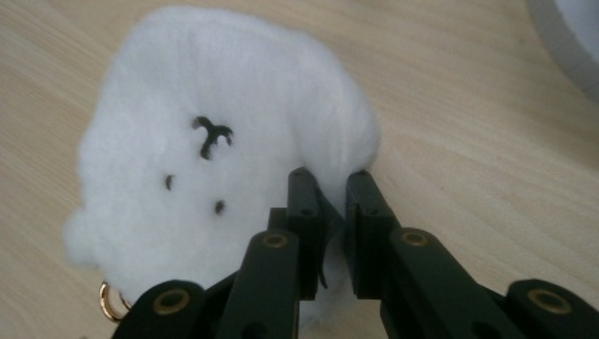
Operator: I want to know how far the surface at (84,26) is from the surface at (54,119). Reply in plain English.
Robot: Measured point to point, the surface at (84,26) and the surface at (54,119) are 5.7 centimeters apart.
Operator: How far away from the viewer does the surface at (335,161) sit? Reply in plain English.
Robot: Looking through the camera, the surface at (335,161) is about 9.5 centimeters away.
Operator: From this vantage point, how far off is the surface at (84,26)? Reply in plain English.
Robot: The range from the camera to the surface at (84,26) is 17.7 centimeters.
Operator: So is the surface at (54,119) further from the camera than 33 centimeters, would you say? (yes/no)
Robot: No.
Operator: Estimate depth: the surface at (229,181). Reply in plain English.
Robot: The estimated depth of the surface at (229,181) from the camera is 12.9 centimeters.
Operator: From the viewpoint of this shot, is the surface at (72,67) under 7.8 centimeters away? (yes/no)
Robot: No.
